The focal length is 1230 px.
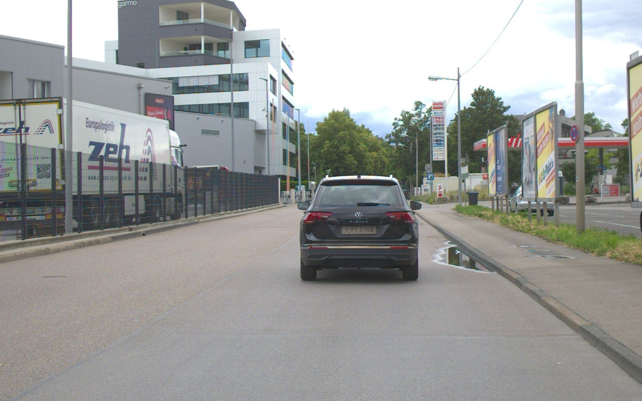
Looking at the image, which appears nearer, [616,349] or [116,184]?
[616,349]

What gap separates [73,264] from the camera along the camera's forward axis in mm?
22928

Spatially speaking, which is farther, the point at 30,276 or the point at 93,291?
the point at 30,276

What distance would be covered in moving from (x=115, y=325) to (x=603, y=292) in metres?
6.40

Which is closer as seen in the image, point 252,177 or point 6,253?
point 6,253

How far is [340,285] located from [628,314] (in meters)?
5.60

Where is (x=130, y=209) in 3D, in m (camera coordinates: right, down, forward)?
(-5.67, 0.26, 36.75)

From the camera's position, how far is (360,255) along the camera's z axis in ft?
57.7

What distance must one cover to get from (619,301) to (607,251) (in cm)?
867

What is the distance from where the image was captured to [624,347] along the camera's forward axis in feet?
35.4

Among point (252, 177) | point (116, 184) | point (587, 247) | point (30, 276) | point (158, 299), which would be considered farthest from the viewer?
point (252, 177)

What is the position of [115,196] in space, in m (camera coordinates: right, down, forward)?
(-5.76, -0.11, 34.59)

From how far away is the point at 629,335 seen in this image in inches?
456

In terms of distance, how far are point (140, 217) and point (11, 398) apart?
29.4 meters

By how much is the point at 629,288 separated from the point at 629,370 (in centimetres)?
611

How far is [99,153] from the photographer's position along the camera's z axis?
3873cm

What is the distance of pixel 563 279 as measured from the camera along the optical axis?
1794 centimetres

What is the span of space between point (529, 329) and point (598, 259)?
9.51m

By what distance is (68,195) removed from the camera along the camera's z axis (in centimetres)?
2948

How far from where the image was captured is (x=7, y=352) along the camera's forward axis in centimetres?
1102

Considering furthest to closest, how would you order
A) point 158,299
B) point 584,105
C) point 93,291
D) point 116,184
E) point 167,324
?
point 116,184 → point 584,105 → point 93,291 → point 158,299 → point 167,324

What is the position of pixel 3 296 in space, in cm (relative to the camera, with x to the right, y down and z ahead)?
(-422, 126, 1636)

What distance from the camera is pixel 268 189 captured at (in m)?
78.5
